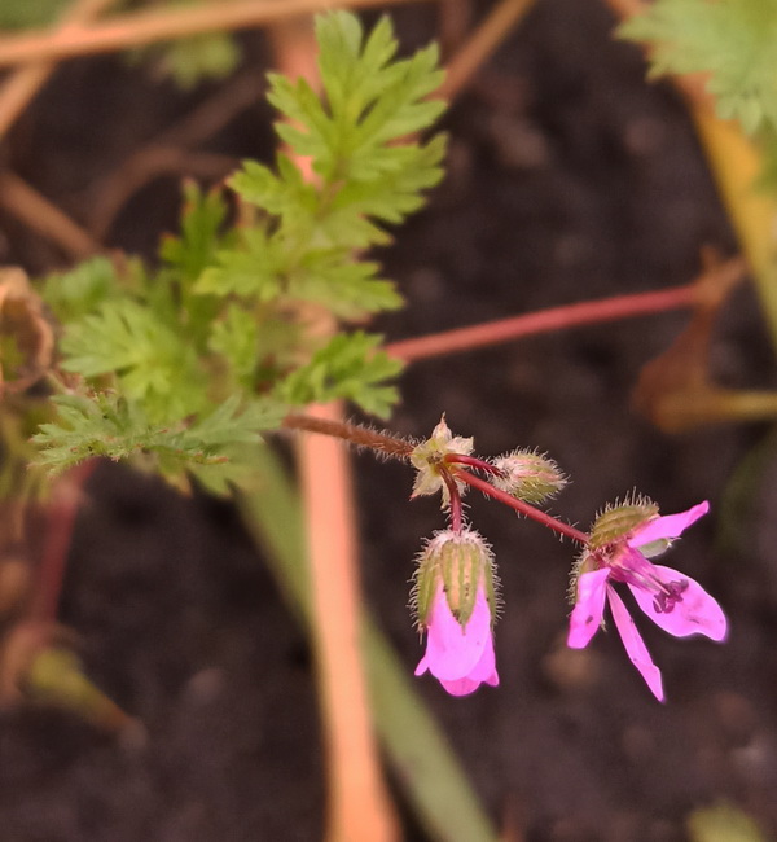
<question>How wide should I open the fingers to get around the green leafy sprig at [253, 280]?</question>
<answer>approx. 1.9 cm</answer>
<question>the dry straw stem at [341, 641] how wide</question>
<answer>approx. 0.3 cm</answer>
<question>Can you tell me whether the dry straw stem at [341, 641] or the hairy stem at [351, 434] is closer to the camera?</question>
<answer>the hairy stem</answer>
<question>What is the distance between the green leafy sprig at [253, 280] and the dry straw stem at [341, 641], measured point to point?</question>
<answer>approx. 3.3 cm</answer>
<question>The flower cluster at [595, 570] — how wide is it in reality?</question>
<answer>approx. 1.8 cm</answer>
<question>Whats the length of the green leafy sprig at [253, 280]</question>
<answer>approx. 3.8 cm</answer>
